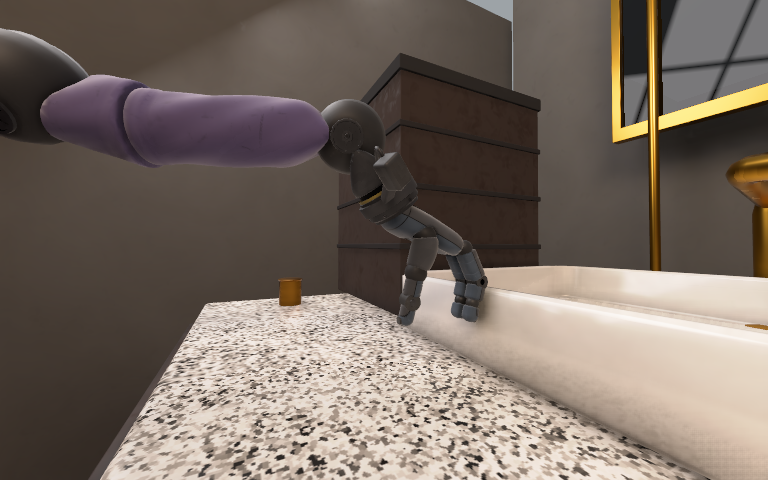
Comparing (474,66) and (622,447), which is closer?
(622,447)

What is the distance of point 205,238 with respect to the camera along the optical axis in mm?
1209

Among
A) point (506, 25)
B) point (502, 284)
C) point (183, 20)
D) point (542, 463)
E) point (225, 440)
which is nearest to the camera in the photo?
point (542, 463)

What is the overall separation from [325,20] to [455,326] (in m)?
1.657

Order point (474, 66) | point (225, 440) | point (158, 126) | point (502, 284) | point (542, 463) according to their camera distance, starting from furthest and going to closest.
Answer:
point (474, 66), point (502, 284), point (158, 126), point (225, 440), point (542, 463)

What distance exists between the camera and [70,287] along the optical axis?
102.8cm

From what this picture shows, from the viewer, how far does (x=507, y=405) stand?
0.823 feet

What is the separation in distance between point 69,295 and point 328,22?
1583mm

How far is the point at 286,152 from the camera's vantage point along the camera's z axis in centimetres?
27.0

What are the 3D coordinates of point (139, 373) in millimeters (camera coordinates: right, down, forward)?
(-927, 506, 1108)

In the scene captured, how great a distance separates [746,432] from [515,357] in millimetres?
147

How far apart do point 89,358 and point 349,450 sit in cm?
136.8

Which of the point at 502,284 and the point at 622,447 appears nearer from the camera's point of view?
the point at 622,447

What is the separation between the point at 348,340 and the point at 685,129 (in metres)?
1.485

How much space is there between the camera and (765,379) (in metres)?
0.151

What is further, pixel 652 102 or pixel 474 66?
pixel 474 66

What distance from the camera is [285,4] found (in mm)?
1366

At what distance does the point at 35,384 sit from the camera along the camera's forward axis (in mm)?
986

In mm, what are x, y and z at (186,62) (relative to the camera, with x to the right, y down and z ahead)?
(-805, -723, 1190)

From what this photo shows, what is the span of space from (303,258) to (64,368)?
2.932 feet

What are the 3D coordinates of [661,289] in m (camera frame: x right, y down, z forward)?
(0.519, 0.093, 0.546)

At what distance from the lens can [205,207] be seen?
3.973ft

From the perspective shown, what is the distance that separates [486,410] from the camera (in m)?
0.243
